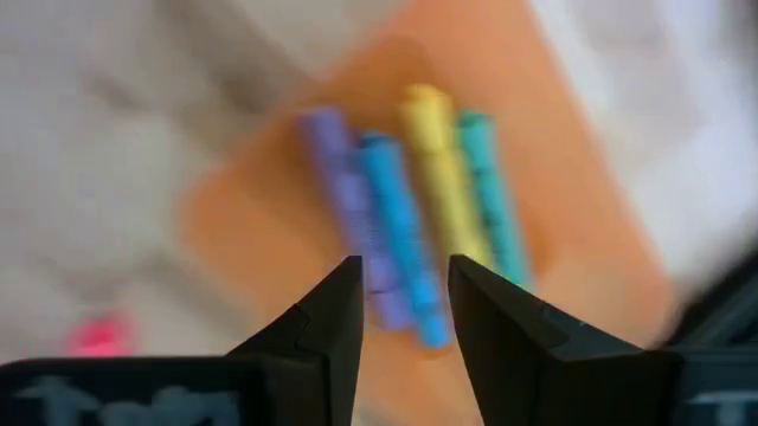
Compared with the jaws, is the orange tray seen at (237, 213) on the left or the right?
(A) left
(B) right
(A)
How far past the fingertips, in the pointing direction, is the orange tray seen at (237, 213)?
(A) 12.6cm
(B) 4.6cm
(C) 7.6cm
(C)
